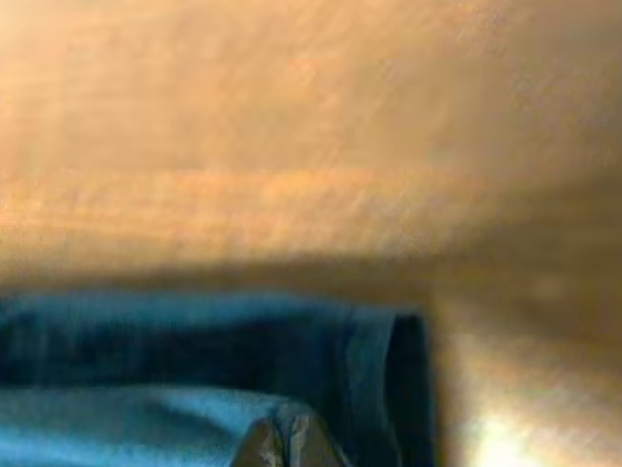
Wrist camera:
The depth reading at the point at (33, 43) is 205 mm.
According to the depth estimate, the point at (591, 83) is 129 mm from the camera.
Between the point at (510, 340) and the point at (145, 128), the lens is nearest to the point at (510, 340).
